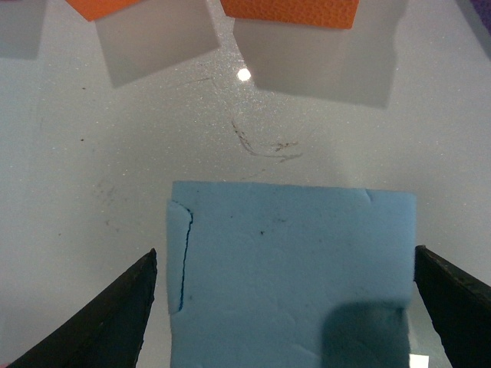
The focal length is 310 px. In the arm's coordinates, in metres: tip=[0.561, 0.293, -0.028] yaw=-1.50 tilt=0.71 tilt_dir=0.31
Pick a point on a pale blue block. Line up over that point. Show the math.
Pale blue block: at (291, 261)
Going straight down, the gripper lands at: (269, 256)
Error right in the image ≈ 0.008 m
Error up in the image ≈ 0.000 m
Image right, in the arm's axes = (cos(yaw), sin(yaw)) = (cos(-1.50), sin(-1.50)) = (0.071, -0.997)
Image up, in the arm's axes = (-sin(yaw), cos(yaw)) = (0.997, 0.071)
Move = error right × image right + error up × image up = 0.008 × (0.071, -0.997) + 0.000 × (0.997, 0.071) = (0.001, -0.008) m
Target = tip + move = (0.561, 0.293) + (0.001, -0.008) = (0.562, 0.285) m
Length of the move = √(0.001² + (-0.008)²) = 0.008 m
Lined up to begin with (within 0.02 m)? 0.008 < 0.02, so yes
